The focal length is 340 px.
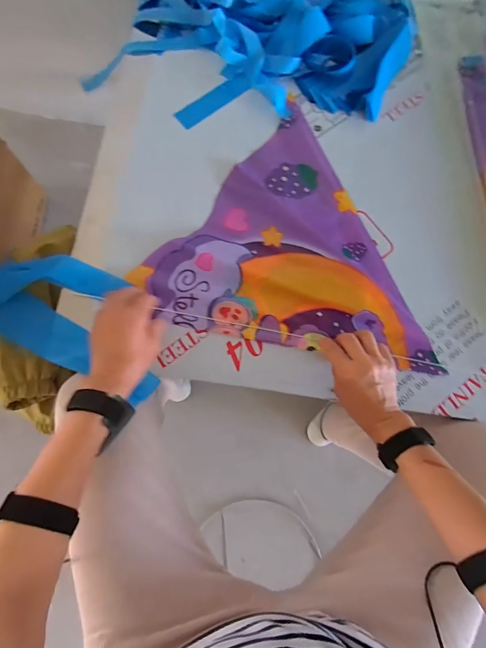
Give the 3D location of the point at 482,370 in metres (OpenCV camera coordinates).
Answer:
(0.363, 0.070, 0.513)

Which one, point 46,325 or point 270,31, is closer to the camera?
point 46,325

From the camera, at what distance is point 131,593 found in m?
0.360

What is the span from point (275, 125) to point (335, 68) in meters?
0.159

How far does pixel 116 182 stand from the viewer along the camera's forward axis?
0.520 metres

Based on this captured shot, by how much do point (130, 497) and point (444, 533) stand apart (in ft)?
1.129

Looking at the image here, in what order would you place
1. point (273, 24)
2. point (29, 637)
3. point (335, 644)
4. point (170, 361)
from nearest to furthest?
point (29, 637)
point (335, 644)
point (170, 361)
point (273, 24)

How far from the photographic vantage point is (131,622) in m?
0.346

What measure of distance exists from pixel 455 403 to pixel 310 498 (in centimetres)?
51.3

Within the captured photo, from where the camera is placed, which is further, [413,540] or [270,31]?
[270,31]

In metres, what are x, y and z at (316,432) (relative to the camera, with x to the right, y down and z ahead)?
(0.190, 0.279, 0.866)

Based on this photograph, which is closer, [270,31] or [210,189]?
[210,189]

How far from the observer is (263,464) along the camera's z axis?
0.919m

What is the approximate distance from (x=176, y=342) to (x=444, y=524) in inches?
15.15

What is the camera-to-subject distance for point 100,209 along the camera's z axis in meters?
0.518

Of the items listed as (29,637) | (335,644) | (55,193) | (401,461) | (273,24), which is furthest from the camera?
(55,193)

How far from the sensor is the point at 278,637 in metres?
0.319

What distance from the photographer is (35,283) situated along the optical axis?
0.530m

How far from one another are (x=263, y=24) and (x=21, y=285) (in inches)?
24.22

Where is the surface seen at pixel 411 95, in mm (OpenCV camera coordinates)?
(313, -426, 629)

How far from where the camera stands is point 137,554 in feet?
1.235

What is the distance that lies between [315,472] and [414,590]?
499 millimetres

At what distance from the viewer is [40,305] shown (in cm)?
50.7
